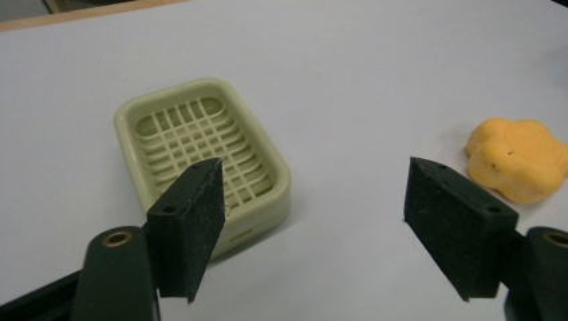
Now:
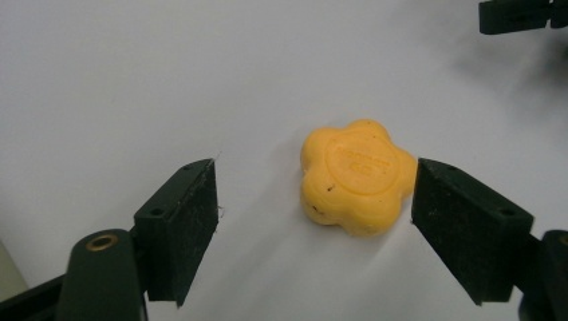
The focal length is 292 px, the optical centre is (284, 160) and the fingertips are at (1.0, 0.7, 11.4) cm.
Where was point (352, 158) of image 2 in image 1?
[525, 139]
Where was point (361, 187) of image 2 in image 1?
[534, 158]
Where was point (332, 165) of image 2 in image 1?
[510, 140]
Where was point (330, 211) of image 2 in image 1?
[505, 170]
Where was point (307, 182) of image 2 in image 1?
[488, 147]
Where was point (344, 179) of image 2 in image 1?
[520, 150]
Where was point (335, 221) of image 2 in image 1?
[502, 182]
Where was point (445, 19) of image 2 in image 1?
out of view
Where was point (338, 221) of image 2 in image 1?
[504, 183]
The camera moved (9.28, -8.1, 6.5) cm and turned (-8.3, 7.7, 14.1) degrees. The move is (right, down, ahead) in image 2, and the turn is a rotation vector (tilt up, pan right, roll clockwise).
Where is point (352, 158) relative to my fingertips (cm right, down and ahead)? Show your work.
Match in image 1: (525, 139)
Lens distortion: small
Corrected for the turn = (525, 139) rotated by (8.3, -7.7, -14.1) degrees = (456, 49)
Parallax in y = 49 - 158 = -109 px
Pixels from centre = 49 - 160 = -111 px
Depth = (focal length · move down - pixels from centre · move ahead) / parallax = (292 · (-8.1) - (-111) · 6.5) / (-109) = (-2365.2 - (-721.5)) / (-109) = -1643.7 / (-109) = 15.1 cm
Right of the camera = (x - centre x) · depth / focal length = (352 - 284) · 15.1 / 292 = 3.5 cm
Down from the camera = (y - centre y) · depth / focal length = (158 - 160) · 15.1 / 292 = -0.1 cm
From the fingertips = (right, down, depth) - fingertips = (3.5, -0.1, 15.1) - (1.0, 0.7, 11.4) = (2.5, -0.8, 3.7) cm
Between the fingers? no
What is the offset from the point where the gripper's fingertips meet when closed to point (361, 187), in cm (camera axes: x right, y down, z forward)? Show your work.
Match in image 1: (534, 158)
Lens distortion: small
Corrected for the turn = (534, 158) rotated by (8.3, -7.7, -14.1) degrees = (466, 66)
Parallax in y = 66 - 187 = -121 px
Pixels from centre = 66 - 160 = -94 px
Depth = (focal length · move down - pixels from centre · move ahead) / parallax = (292 · (-8.1) - (-94) · 6.5) / (-121) = (-2365.2 - (-611)) / (-121) = -1754.2 / (-121) = 14.5 cm
Right of the camera = (x - centre x) · depth / focal length = (361 - 284) · 14.5 / 292 = 3.8 cm
Down from the camera = (y - centre y) · depth / focal length = (187 - 160) · 14.5 / 292 = 1.3 cm
From the fingertips = (right, down, depth) - fingertips = (3.8, 1.3, 14.5) - (1.0, 0.7, 11.4) = (2.8, 0.6, 3.1) cm
Between the fingers? no
